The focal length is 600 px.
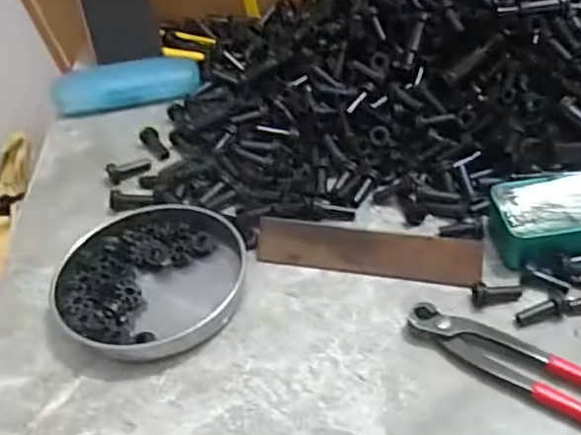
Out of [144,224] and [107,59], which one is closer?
[144,224]

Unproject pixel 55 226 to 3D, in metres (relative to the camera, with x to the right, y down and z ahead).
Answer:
(-0.206, 0.009, 0.576)

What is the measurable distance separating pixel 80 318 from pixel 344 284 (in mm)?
200

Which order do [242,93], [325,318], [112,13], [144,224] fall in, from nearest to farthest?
1. [325,318]
2. [144,224]
3. [242,93]
4. [112,13]

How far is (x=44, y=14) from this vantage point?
2.746 ft

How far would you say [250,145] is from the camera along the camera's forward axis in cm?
59.8

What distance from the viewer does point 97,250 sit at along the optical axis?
513mm

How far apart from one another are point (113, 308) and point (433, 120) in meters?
0.324

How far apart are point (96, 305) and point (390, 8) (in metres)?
0.400

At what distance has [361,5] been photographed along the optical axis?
67.2 centimetres

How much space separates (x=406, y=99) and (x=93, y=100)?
0.352 meters

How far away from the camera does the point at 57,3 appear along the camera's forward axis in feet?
2.718

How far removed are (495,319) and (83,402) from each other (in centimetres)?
30.1

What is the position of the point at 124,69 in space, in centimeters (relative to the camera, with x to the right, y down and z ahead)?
(-18.2, -16.6, 72.7)

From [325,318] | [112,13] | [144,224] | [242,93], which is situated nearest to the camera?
[325,318]

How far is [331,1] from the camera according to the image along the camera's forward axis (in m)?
0.718

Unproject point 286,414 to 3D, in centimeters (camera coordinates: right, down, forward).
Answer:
(-0.2, 13.4, 40.7)

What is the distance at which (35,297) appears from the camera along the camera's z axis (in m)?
0.518

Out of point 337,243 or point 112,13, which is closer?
point 337,243

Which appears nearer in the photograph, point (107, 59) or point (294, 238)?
point (294, 238)

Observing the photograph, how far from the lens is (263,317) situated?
1.539ft

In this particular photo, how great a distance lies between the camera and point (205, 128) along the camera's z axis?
0.628m

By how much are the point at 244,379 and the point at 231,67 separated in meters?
0.414
